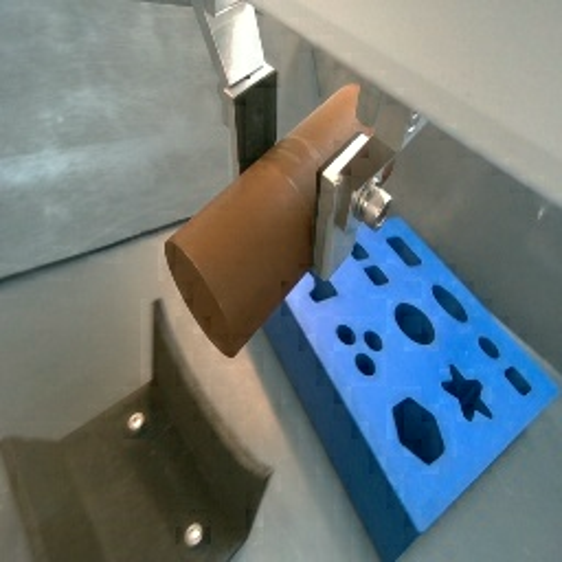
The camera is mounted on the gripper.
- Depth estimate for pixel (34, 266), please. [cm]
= 31.9
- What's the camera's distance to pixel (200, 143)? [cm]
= 44.6
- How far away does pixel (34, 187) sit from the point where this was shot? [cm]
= 32.4
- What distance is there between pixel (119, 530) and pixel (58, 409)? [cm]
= 8.9
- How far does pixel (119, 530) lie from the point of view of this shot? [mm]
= 214
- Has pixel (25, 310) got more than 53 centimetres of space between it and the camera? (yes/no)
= No.
